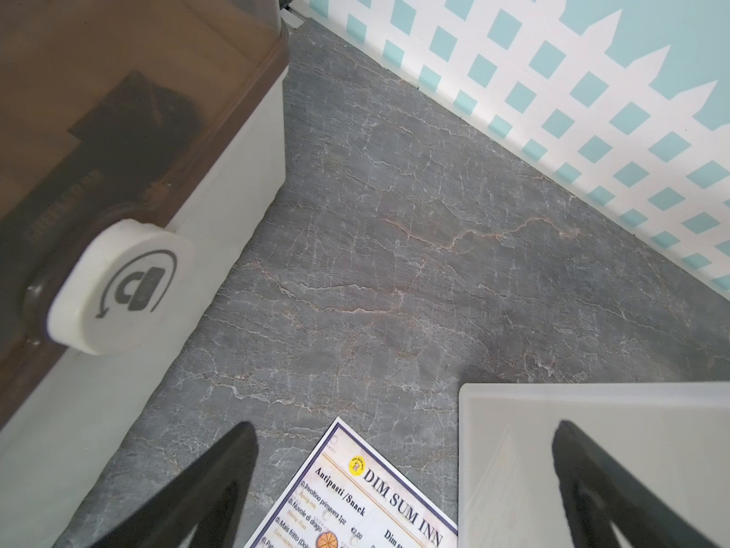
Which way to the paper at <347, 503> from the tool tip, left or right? left
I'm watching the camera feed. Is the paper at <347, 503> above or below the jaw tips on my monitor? below
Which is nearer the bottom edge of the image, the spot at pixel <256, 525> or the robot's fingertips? the spot at pixel <256, 525>
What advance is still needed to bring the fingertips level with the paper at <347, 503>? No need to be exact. approximately 7 cm
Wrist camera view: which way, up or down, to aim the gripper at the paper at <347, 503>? down
